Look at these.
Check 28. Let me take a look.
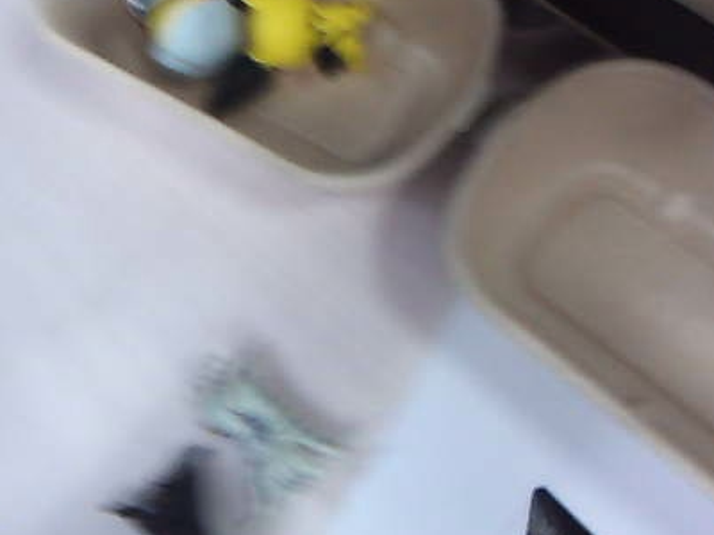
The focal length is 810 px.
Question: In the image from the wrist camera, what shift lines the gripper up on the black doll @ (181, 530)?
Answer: 3.2 centimeters left and 16.4 centimeters down

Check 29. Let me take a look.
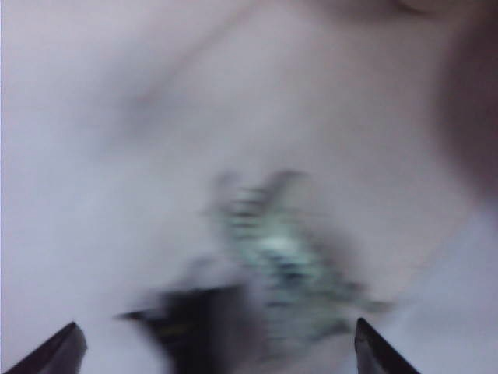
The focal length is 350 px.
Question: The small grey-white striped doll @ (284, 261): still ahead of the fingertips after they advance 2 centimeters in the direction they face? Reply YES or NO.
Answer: YES

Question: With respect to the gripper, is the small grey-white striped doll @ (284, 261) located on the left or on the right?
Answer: right

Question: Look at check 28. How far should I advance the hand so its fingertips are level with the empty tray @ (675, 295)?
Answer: 17.3 centimeters

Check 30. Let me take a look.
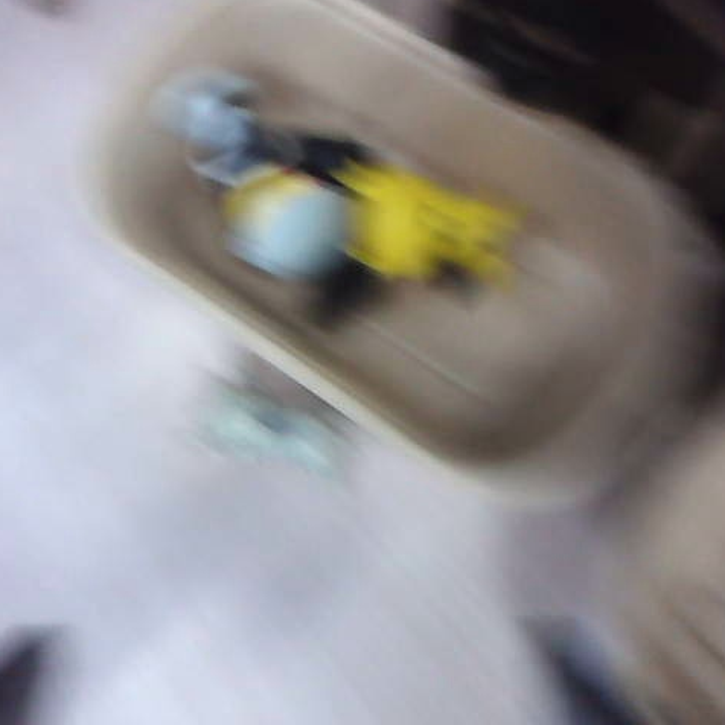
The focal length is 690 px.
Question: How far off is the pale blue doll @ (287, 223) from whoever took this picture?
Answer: 22.7 centimeters

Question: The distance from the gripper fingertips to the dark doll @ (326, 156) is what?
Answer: 17.3 centimeters

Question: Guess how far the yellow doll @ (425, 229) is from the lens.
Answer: 22.6 centimeters

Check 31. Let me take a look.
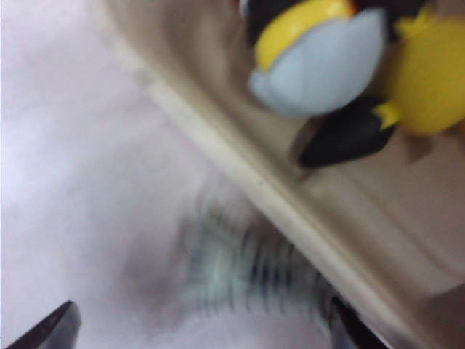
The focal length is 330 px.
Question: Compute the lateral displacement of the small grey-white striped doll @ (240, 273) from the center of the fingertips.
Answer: 1.0 centimeters right

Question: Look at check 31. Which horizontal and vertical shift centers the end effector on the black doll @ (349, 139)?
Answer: 4.4 centimeters right and 3.6 centimeters up

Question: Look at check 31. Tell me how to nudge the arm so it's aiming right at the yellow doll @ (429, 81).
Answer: 6.1 centimeters right and 5.6 centimeters up

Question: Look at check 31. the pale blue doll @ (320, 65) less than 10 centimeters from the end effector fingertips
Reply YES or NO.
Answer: YES

